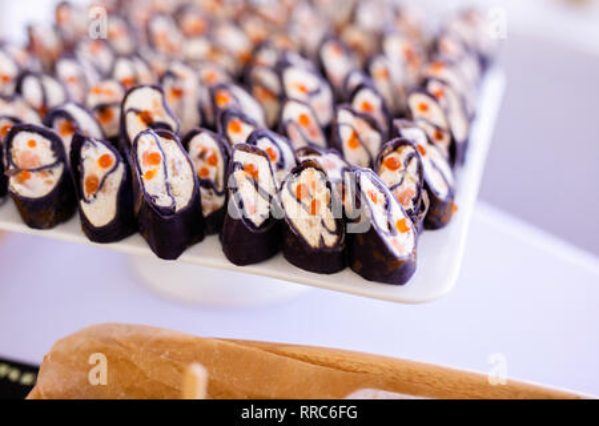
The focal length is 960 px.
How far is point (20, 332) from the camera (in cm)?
49.8
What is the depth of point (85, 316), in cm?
50.7
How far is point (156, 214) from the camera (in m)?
0.445
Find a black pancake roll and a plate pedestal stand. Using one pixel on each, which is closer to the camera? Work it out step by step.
Black pancake roll: at (165, 193), depth: about 45.5 cm
Plate pedestal stand: at (210, 284), depth: about 50.7 cm
Comparison: 45.5 < 50.7
Closer: black pancake roll
